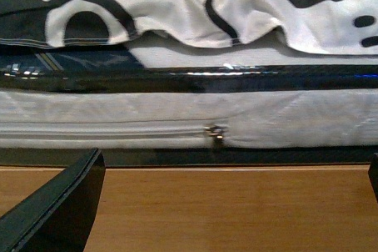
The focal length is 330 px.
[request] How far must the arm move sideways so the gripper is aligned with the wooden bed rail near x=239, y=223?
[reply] Right: 20 mm.
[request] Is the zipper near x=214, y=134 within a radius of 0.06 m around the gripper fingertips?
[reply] No.
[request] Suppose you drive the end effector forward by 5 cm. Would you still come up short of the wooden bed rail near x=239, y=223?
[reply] Yes.
